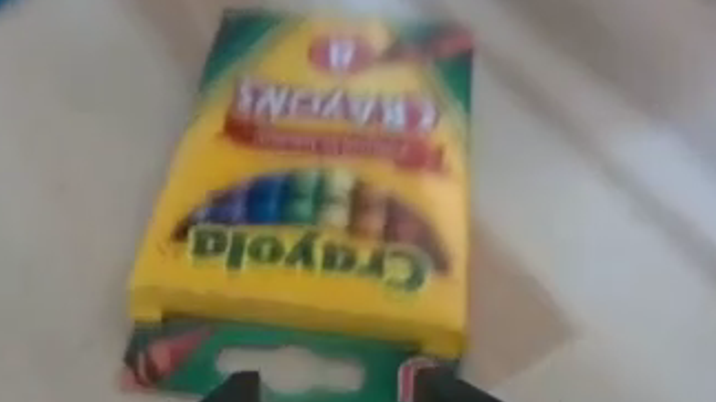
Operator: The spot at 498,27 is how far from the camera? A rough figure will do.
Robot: Roughly 9 inches.
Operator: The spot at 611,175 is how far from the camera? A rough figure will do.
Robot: Roughly 8 inches.
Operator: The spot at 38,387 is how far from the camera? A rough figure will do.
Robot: Roughly 6 inches.
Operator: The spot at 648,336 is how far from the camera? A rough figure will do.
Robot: Roughly 6 inches.
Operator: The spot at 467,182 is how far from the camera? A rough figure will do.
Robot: Roughly 7 inches.
